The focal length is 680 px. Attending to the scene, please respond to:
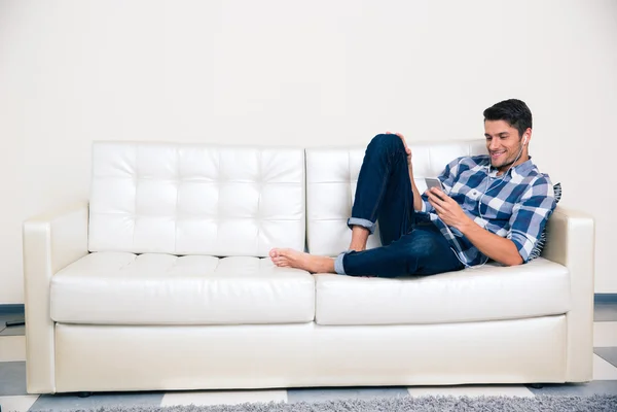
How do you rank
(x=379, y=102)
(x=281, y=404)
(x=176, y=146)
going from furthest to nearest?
1. (x=379, y=102)
2. (x=176, y=146)
3. (x=281, y=404)

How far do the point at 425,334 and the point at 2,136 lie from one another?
7.69ft

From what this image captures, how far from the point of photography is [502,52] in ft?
11.8

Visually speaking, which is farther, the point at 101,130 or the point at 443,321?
the point at 101,130

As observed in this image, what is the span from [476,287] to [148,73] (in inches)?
78.8

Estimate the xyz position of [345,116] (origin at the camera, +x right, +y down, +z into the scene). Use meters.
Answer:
(0.19, -0.47, 3.56)

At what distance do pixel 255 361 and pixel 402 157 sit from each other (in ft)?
3.23

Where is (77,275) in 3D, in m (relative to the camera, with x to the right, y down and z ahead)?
(-0.81, 0.24, 2.39)

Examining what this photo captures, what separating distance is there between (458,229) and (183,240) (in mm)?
1163

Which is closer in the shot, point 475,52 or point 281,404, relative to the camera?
point 281,404

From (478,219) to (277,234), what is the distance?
33.6 inches

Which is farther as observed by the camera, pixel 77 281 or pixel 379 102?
pixel 379 102

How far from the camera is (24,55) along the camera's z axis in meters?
3.38

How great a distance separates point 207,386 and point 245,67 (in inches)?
68.3

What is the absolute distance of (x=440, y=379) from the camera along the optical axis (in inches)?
96.7

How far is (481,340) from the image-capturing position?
8.05ft

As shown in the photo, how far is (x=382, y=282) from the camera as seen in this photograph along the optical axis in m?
2.42

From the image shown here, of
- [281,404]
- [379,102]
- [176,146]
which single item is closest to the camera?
[281,404]

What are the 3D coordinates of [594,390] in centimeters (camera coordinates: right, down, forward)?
(105, 68, 249)

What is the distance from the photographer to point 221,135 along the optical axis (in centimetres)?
352

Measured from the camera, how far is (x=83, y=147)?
3.46m

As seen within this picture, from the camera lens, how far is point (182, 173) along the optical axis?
298 centimetres

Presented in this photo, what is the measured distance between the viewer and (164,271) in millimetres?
2523
